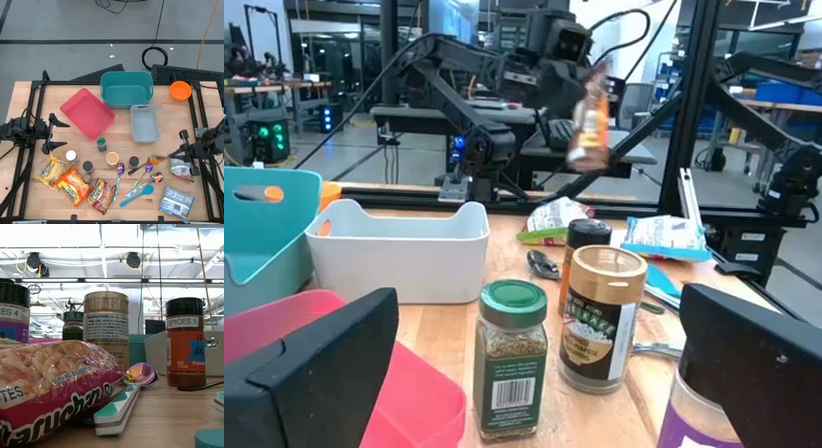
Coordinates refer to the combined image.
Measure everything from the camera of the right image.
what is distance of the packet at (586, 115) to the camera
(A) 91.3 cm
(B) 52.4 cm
(B)
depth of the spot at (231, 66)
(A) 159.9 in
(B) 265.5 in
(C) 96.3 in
(A)
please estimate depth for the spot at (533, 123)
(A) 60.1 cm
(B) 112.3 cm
(B)
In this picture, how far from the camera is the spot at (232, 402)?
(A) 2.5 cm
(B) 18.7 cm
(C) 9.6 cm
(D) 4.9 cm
(D)
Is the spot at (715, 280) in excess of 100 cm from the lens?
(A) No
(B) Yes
(A)
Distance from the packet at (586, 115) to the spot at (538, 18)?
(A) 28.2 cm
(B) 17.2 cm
(B)
